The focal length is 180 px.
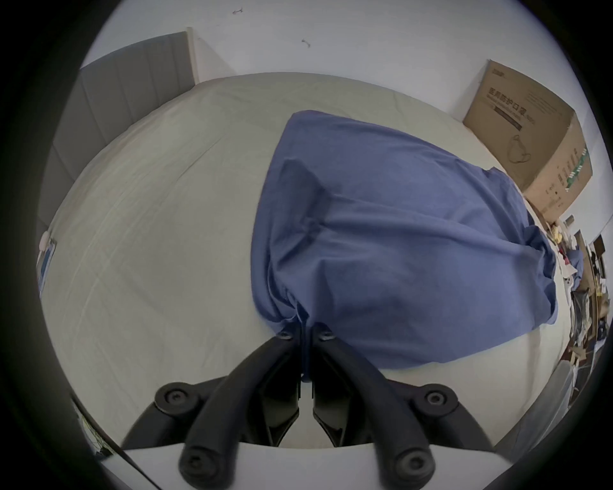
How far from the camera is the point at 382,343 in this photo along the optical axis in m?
0.115

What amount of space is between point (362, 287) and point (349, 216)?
0.065m

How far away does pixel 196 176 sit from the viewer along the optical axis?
0.180 meters

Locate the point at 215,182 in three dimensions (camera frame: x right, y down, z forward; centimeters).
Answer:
(-10.1, -7.0, 17.6)

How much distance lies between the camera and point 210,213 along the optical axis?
0.508 feet

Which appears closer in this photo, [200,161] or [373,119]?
[200,161]

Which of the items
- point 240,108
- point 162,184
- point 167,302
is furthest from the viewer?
point 240,108

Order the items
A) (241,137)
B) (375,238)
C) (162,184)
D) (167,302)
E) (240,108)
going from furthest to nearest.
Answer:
1. (240,108)
2. (241,137)
3. (162,184)
4. (375,238)
5. (167,302)

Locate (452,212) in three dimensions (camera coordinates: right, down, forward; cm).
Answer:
(18.2, -4.1, 17.7)

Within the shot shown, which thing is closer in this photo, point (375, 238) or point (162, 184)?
point (375, 238)

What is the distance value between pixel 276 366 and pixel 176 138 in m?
0.373

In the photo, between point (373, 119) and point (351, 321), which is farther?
point (373, 119)

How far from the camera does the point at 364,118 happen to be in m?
0.295

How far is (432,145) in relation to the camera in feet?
0.835

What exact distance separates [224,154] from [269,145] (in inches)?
2.41

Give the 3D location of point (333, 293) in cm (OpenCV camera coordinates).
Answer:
(2.0, 3.6, 13.0)

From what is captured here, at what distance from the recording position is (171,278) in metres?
0.121

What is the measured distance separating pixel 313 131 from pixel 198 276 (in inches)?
9.43

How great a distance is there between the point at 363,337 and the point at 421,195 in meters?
0.176

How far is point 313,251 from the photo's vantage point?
14.5cm

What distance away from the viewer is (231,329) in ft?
0.356

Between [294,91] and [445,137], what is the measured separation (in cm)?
42.9

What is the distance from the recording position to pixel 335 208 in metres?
0.168
